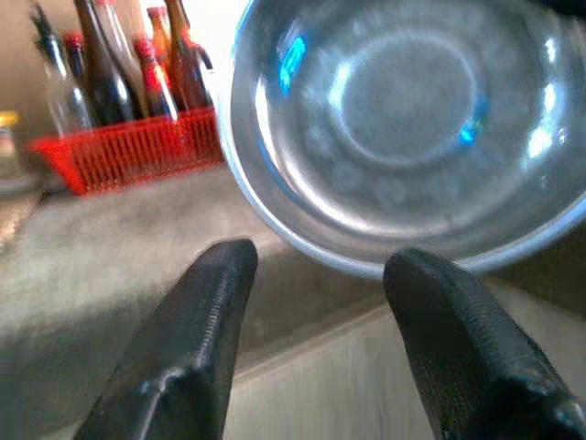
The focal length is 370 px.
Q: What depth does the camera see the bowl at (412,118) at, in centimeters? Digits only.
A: 17.3
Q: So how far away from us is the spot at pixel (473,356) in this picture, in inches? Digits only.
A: 2.4
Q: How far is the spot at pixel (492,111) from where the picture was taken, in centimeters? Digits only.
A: 16.0
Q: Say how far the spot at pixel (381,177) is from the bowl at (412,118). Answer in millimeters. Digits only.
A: 30
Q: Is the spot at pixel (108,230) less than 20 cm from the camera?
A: No
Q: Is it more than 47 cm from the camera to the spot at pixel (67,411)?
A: No
